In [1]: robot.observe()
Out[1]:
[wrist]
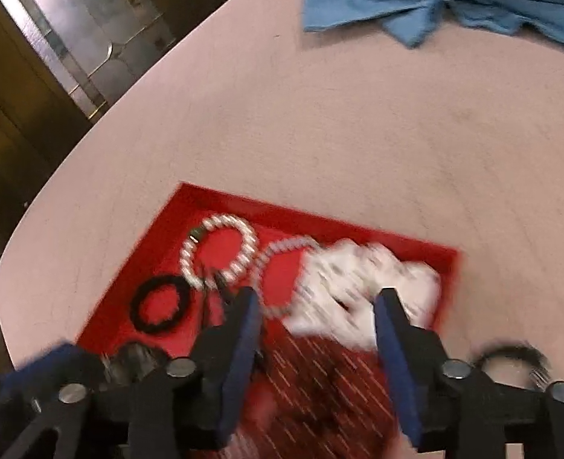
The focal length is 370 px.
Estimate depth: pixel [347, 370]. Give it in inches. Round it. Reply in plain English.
The camera sees pixel [347, 370] at a depth of 7 in.
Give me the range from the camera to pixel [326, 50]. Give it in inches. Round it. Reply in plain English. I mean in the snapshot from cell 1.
Pixel [326, 50] appears at a camera distance of 17 in.
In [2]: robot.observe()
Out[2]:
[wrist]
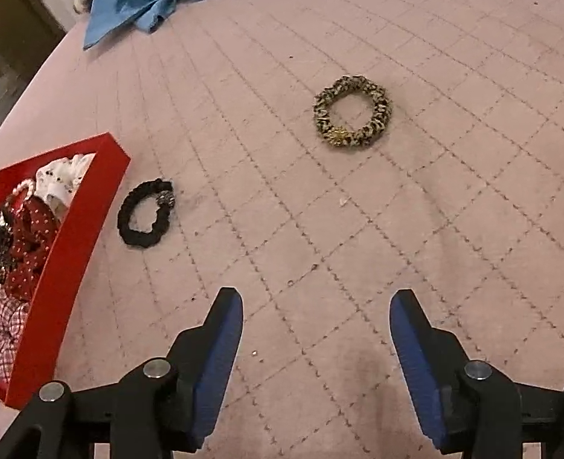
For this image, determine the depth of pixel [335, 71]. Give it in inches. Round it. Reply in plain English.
In this image, the depth of pixel [335, 71] is roughly 11 in.
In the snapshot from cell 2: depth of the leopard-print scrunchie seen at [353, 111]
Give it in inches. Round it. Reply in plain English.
From the lens, the leopard-print scrunchie seen at [353, 111] is about 9 in away.
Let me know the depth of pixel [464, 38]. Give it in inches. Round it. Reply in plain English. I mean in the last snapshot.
From the lens, pixel [464, 38] is about 9 in away.
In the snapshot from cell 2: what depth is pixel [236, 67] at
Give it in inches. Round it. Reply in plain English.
Pixel [236, 67] appears at a camera distance of 13 in.
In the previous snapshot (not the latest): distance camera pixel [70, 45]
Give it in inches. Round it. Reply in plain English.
From the look of it, pixel [70, 45] is 29 in from the camera.
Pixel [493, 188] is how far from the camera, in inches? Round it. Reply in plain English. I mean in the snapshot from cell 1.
The distance between the lens and pixel [493, 188] is 10 in.
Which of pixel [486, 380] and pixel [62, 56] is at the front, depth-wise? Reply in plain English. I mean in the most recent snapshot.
From the camera's viewpoint, the closer of pixel [486, 380] and pixel [62, 56] is pixel [486, 380].
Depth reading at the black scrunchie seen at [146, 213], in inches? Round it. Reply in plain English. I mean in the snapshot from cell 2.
From where the picture was taken, the black scrunchie seen at [146, 213] is about 11 in away.
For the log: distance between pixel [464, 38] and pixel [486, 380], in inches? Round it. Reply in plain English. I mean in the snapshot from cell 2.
The estimated distance from pixel [486, 380] to pixel [464, 38] is 11 in.
